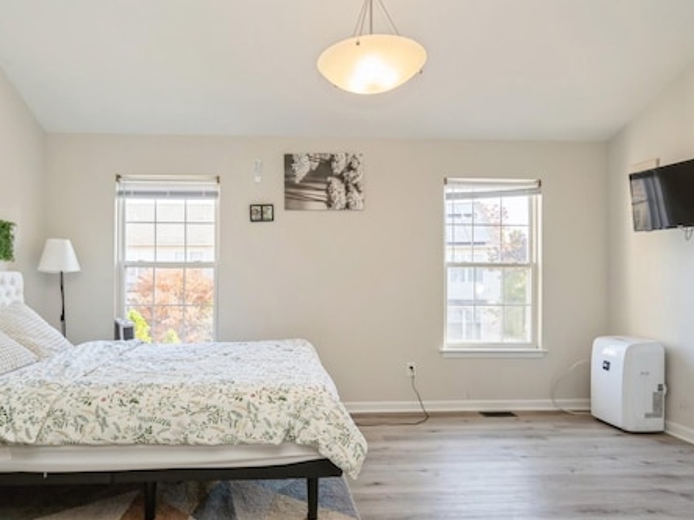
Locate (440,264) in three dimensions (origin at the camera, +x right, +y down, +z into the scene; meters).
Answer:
(0.78, 0.05, 4.20)

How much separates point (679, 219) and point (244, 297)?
124 inches

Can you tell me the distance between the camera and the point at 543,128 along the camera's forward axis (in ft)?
13.8

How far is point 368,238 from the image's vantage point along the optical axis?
4113mm

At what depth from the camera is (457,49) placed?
10.9ft

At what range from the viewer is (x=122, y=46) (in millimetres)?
3063

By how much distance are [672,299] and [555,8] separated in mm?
2250

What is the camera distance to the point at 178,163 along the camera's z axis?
3.92 m

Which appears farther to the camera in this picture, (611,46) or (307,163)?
(307,163)

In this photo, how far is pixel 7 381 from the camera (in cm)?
203

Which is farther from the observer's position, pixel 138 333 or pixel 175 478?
pixel 138 333

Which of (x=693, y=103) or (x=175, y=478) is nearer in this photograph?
(x=175, y=478)

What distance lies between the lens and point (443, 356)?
13.7 feet

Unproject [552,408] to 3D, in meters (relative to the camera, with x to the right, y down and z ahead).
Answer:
(1.76, 1.29, 4.27)

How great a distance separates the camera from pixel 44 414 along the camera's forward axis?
1.87 m

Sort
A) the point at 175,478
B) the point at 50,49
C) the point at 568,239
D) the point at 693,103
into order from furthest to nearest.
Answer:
the point at 568,239 → the point at 693,103 → the point at 50,49 → the point at 175,478

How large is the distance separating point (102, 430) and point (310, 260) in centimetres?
237

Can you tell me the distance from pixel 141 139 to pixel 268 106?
1145 millimetres

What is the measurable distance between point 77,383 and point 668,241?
4093 mm

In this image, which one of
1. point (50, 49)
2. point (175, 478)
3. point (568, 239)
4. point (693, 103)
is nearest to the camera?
point (175, 478)

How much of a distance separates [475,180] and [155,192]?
2785 mm

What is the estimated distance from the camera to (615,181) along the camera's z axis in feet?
14.4

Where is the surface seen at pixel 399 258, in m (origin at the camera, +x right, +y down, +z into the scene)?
(0.43, -0.01, 4.15)
